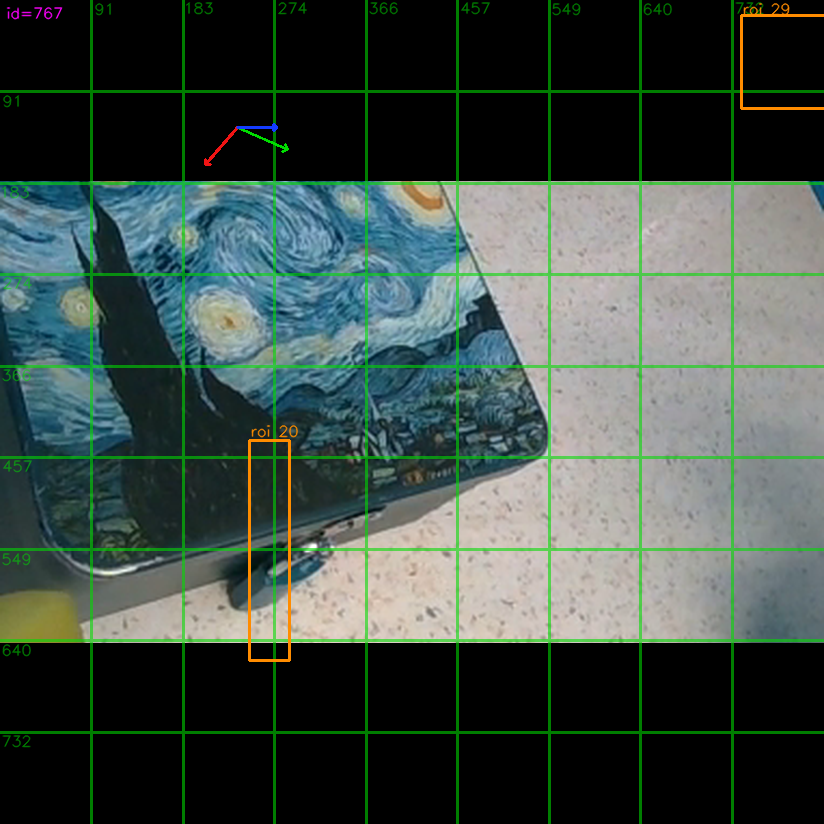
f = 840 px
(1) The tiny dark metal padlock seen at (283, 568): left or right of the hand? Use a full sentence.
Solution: In the photo, the tiny dark metal padlock seen at (283, 568) is found to the left of the gripper.
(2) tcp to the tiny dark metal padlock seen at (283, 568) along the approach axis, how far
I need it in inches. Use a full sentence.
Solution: In the pointing direction, the distance still to close between the jaws and the tiny dark metal padlock seen at (283, 568) is 5.1in.
